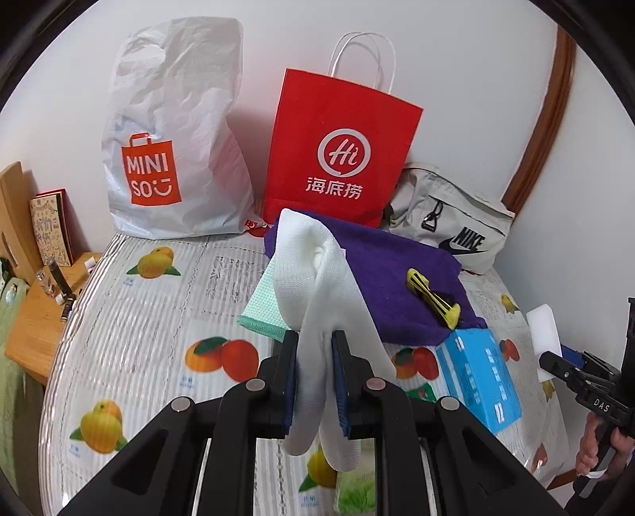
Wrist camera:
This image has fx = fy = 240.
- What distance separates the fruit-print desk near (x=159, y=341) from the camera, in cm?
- The depth is 23.4 cm.
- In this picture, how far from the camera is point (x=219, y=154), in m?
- The camera is 0.262 m from point (x=219, y=154).
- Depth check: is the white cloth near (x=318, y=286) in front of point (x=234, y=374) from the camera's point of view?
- yes
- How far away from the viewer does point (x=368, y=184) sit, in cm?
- About 39.4 cm from the camera.
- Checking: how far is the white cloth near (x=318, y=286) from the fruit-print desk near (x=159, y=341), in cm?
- I get 23.0 cm.
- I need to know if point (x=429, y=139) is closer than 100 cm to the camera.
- yes
